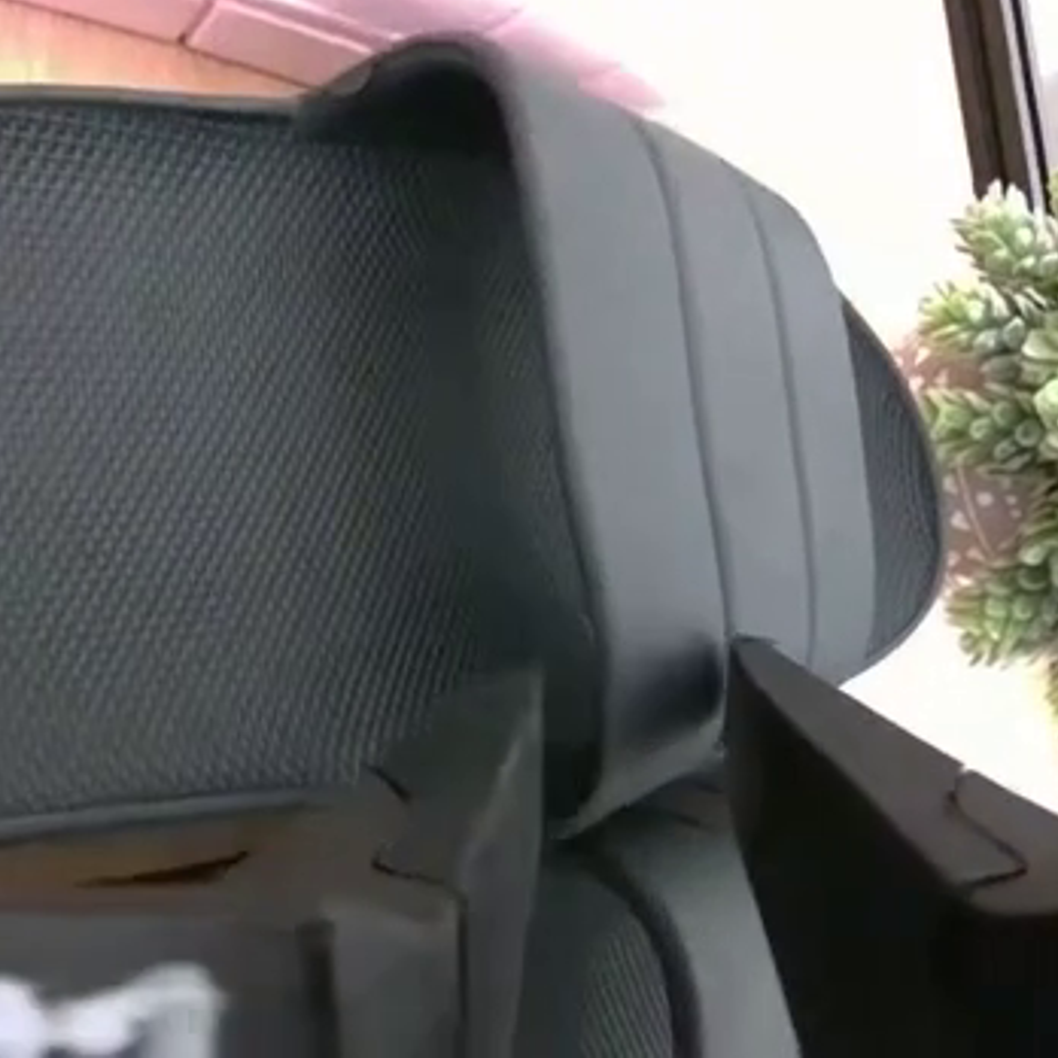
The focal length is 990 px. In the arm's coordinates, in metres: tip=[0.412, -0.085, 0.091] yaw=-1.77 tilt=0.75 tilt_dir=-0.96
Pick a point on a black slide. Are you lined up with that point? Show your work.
Black slide: pixel (104, 448)
Spot straight below the gripper: (627, 682)
Offset right in the image ≈ -0.052 m
Offset up in the image ≈ 0.024 m
Image right, in the arm's axes = (cos(yaw), sin(yaw)) = (cos(-1.77), sin(-1.77)) = (-0.198, -0.980)
Image up, in the arm's axes = (-sin(yaw), cos(yaw)) = (0.980, -0.198)
Move = offset right · image right + offset up · image up = -0.052 · (-0.198, -0.980) + 0.024 · (0.980, -0.198) = (0.034, 0.046) m
Goal = tip + move = (0.412, -0.085) + (0.034, 0.046) = (0.446, -0.039) m
Distance to move = √(0.034² + 0.046²) = 0.057 m
Lined up (within 0.02 m)? 0.057 ≥ 0.02, so no
